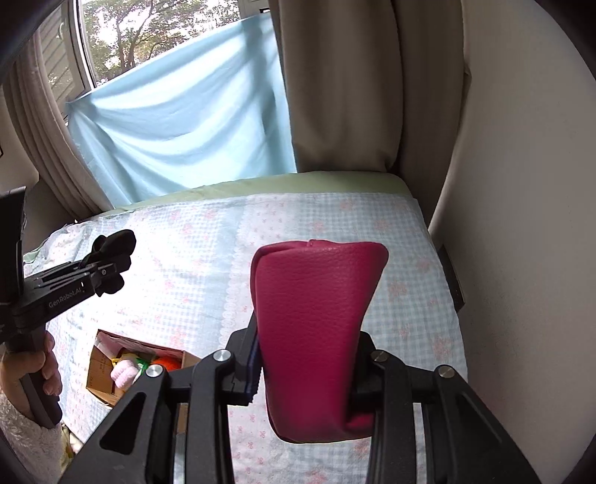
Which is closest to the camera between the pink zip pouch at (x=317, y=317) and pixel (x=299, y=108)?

The pink zip pouch at (x=317, y=317)

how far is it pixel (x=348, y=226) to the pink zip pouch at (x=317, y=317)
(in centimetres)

55 cm

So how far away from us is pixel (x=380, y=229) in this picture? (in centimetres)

58 cm

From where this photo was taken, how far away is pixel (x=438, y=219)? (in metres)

0.77 m

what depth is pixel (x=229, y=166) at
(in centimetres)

100 cm

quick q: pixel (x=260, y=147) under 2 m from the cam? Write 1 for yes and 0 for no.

1

